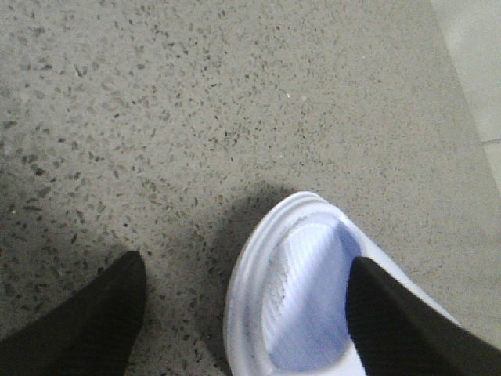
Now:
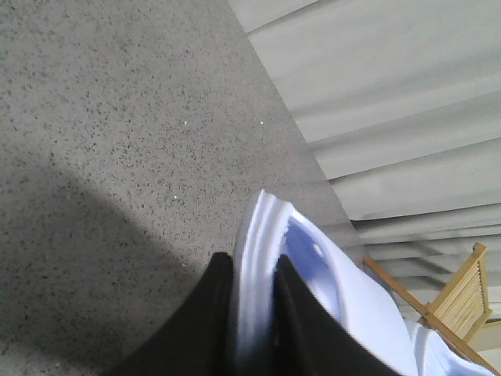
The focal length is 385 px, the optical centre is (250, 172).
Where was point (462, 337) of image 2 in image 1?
out of view
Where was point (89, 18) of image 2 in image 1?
[360, 143]
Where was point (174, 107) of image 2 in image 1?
[418, 243]
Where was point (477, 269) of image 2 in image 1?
out of view
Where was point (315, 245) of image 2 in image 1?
moved
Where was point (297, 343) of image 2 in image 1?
on the gripper
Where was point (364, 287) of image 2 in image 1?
moved
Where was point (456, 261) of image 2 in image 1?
out of view
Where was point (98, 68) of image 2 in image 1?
[361, 201]
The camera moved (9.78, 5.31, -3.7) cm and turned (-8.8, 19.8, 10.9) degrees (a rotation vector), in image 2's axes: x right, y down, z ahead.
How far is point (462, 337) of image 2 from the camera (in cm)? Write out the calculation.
In image 1: out of view, so can't triangulate
Depth by eye ≈ 113.7 cm
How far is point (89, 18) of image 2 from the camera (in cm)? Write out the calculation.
In image 1: (360, 143)
Lens distortion: small
Without the rotation = (360, 143) rotated by (8.8, -19.8, -10.9) degrees = (213, 76)
Disparity in x = 213 - 89 = 124 px
Pixels from centre = 213 - 250 = -37 px
Depth = (focal length × move right - pixels from centre × move ahead) / disparity = (385 × 9.78 - (-37) × (-3.7)) / 124 = (3765.3 - 136.9) / 124 = 3628.4 / 124 = 29.3 cm
